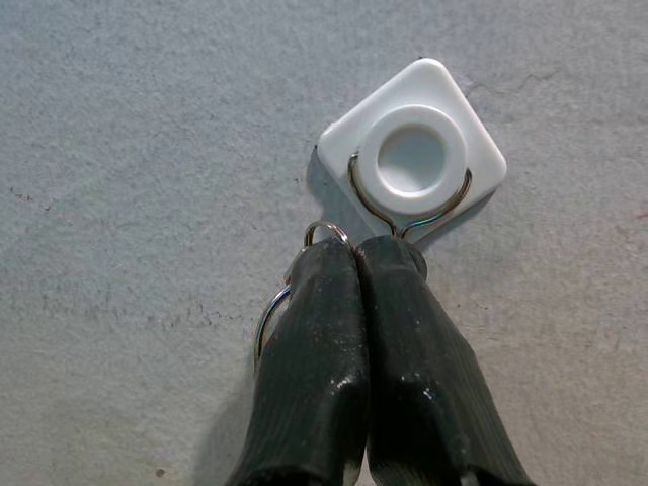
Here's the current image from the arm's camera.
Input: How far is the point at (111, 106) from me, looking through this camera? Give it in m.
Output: About 0.126 metres
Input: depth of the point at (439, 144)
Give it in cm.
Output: About 10.9 centimetres
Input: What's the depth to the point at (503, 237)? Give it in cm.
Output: About 11.8 centimetres
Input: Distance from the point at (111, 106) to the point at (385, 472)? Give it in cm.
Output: About 12.5 centimetres
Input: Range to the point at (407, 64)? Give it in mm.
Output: About 111 millimetres
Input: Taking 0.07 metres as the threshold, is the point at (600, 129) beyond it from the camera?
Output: Yes
